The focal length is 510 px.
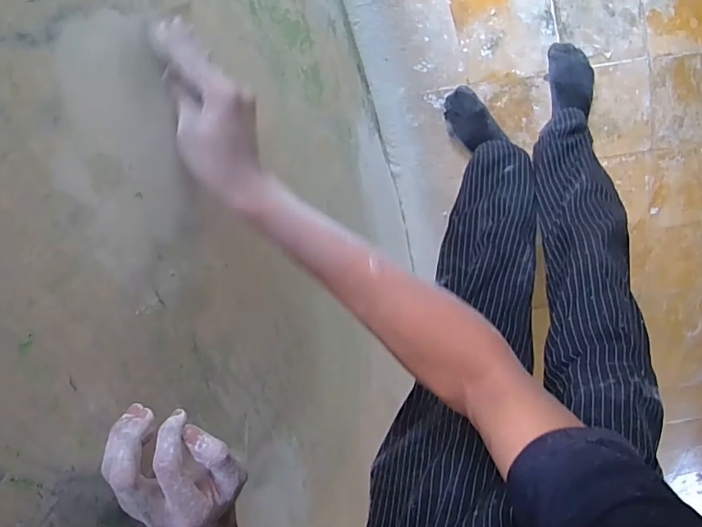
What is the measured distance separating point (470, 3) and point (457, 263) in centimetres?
48.5

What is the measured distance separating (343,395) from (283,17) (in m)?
0.531

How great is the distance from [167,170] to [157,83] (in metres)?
0.072

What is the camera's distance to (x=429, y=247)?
1.211 metres

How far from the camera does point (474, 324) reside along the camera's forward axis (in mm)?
378

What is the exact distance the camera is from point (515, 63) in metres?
0.917

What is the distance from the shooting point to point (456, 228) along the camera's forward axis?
91.9 centimetres

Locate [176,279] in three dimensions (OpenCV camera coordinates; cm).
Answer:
(-13.6, 1.4, 38.0)

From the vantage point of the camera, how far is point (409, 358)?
0.393 metres

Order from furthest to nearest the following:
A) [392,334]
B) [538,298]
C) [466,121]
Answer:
[466,121] > [538,298] > [392,334]

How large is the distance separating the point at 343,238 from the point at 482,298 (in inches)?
17.55

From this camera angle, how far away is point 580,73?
2.869ft

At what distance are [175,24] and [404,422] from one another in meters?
0.556

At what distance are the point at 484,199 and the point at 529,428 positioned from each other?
676 mm

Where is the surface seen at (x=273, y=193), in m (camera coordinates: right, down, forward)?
(-0.060, -0.055, 0.387)

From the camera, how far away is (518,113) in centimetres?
98.1

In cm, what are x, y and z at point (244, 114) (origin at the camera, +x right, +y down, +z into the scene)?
(-8.1, -11.6, 37.5)

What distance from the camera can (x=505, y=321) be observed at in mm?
732

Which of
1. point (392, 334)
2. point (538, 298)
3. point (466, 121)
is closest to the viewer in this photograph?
point (392, 334)

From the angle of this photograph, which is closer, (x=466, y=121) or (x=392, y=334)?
(x=392, y=334)

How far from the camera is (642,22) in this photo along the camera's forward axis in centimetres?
79.2
